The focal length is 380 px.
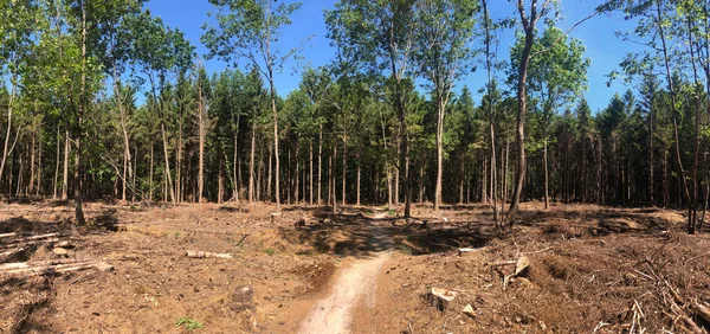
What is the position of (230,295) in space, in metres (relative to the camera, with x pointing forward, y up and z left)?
(9.03, -3.04, 2.96)

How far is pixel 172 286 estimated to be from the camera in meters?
9.37

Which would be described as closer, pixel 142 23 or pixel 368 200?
pixel 142 23

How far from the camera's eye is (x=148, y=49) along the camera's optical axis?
95.5ft

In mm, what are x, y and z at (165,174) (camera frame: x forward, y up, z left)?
(43625, -880, 21728)

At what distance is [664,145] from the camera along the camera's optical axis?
41.8 m

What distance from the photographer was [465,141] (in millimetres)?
49406

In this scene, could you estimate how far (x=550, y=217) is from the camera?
21.9 m

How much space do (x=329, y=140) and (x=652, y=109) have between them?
106 feet

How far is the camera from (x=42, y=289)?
792cm

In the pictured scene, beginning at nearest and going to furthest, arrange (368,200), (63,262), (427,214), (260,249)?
1. (63,262)
2. (260,249)
3. (427,214)
4. (368,200)

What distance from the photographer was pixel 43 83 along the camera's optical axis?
13859 mm

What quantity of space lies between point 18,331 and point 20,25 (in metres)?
11.6

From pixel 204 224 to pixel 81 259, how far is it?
989cm

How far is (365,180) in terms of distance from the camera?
202ft

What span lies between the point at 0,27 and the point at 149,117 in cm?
3585

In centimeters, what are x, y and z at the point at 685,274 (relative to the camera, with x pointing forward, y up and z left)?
(720, -202, -624)

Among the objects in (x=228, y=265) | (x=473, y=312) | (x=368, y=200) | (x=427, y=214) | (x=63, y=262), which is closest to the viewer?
(x=473, y=312)

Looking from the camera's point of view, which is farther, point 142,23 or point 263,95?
point 263,95

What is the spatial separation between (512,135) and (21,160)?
56.6m

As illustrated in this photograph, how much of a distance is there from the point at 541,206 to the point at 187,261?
35741mm

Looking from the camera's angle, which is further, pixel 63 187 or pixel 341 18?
pixel 63 187

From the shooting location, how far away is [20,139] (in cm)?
4122
